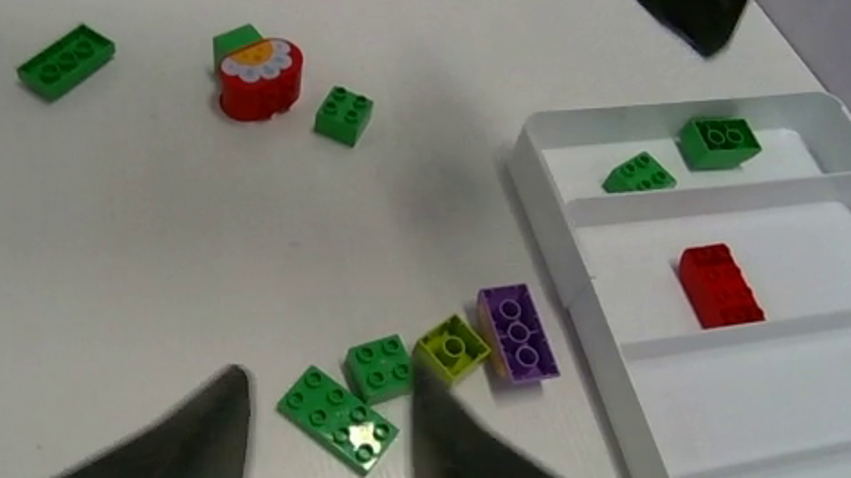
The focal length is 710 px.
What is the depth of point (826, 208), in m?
0.54
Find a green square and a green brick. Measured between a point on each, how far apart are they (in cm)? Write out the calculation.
Green square: at (377, 365), depth: about 40.7 cm
Green brick: at (332, 415), depth: about 39.8 cm
Offset in the image plane: about 3.8 cm
Depth offset = 40.7 - 39.8 = 0.9 cm
Distance = sqrt(offset in the image plane^2 + depth offset^2) = sqrt(3.8^2 + 0.9^2) = 3.9 cm
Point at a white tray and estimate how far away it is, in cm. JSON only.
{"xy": [810, 403], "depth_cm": 45.0}
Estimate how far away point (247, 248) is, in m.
0.45
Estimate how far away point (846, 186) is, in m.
0.52
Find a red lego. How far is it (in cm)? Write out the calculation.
Pixel: (260, 76)
Edges: (220, 79), (300, 79)
Apparent size = 300 - 220 = 80 px
Actual size: about 5.5 cm
Depth = focal length * actual size / apparent size = 710 * 5.5 / 80 = 48.8 cm
